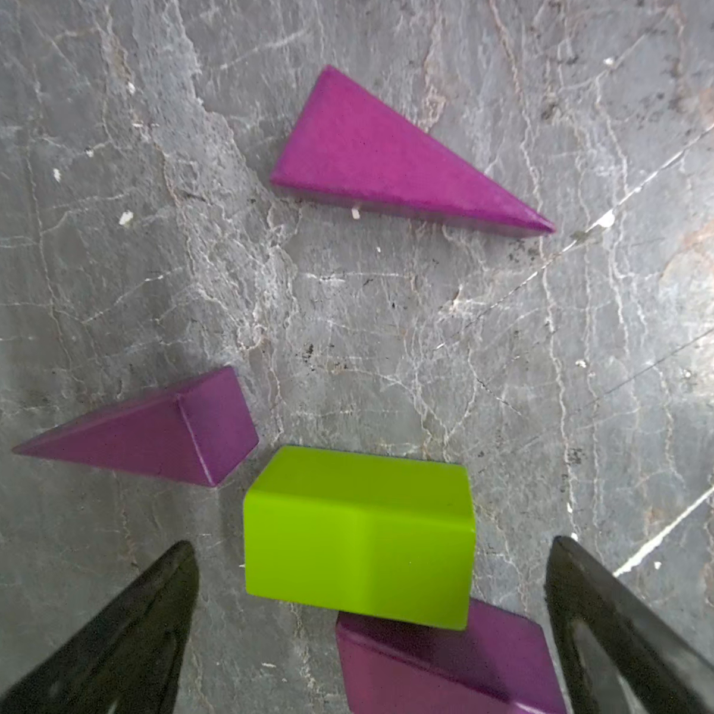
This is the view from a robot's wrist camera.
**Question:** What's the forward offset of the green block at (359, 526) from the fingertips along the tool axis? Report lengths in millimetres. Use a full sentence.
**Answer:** For the fingertips to be even with the green block at (359, 526), the arm must advance 8 millimetres.

